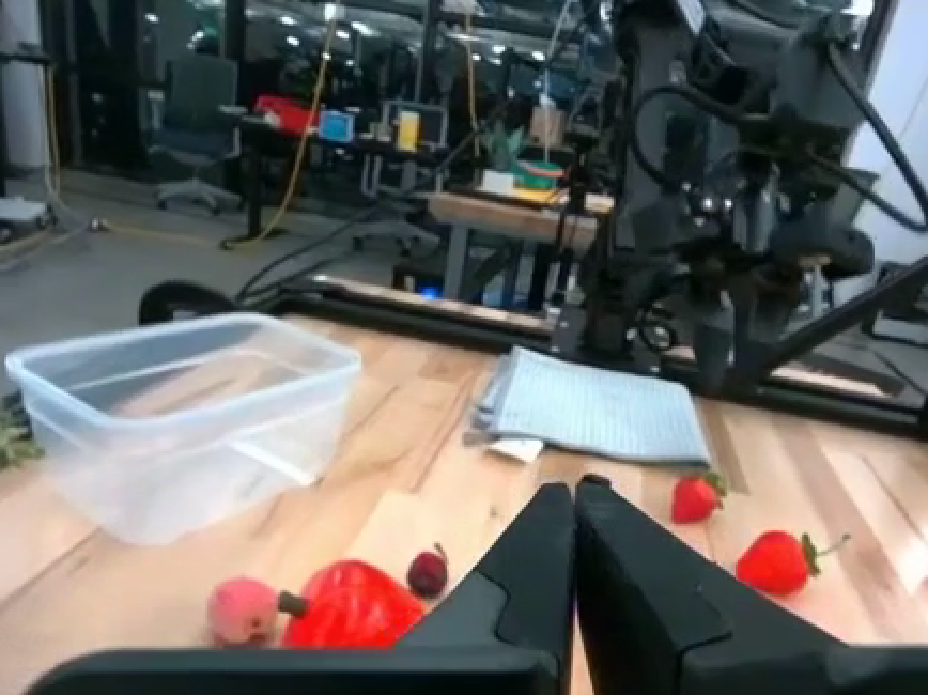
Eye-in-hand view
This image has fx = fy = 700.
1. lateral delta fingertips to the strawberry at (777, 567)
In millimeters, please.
About 155 mm to the right, I think.
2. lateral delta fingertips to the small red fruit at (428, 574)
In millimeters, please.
About 53 mm to the left, I think.
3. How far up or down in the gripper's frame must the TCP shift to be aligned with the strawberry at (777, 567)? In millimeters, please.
Move the gripper 189 mm down.
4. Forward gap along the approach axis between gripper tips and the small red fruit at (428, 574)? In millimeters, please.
Approximately 227 mm.
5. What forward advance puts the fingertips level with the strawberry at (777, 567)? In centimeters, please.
26.6 cm from the fingertips.
